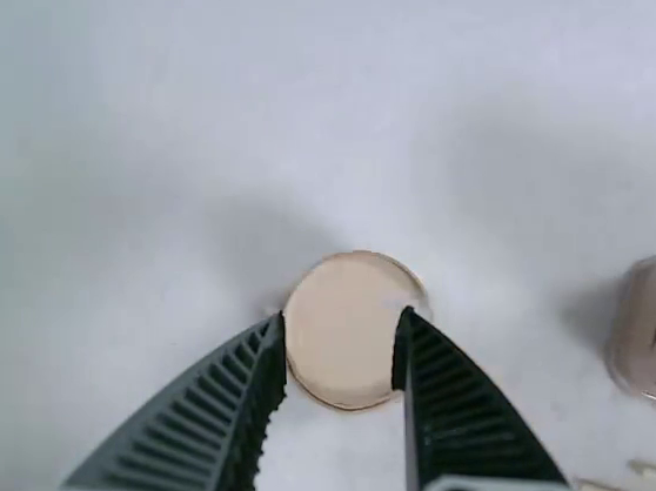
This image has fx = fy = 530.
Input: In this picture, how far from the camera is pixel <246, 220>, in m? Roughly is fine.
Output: About 0.26 metres.
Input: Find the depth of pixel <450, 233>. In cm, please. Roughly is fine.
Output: It's 27 centimetres away.
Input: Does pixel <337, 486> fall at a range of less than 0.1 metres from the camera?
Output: no
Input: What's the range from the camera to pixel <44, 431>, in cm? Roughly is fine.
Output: It's roughly 25 centimetres from the lens.
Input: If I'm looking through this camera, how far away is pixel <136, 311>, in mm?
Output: Somewhere near 257 millimetres.
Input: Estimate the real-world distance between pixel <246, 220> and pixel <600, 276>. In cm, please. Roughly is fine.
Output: ~18 centimetres
